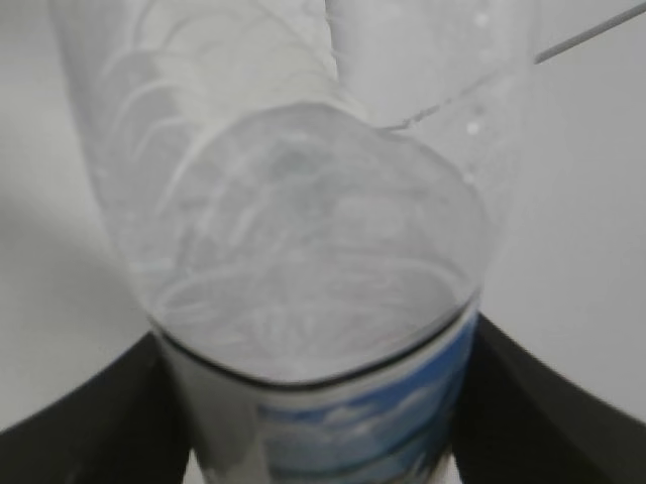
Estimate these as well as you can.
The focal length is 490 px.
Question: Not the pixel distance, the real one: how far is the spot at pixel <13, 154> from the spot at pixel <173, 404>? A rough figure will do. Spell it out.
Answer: Fifteen centimetres.

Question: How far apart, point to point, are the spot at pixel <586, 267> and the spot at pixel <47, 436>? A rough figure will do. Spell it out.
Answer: Twenty-nine centimetres.

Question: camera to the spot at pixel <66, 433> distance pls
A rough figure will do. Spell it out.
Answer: Seven centimetres.

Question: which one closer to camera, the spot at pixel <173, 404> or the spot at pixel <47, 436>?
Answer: The spot at pixel <47, 436>.

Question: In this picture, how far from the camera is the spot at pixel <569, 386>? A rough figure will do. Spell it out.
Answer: Eight centimetres.

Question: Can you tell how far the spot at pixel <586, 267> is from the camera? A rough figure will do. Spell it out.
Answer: Twenty-nine centimetres.

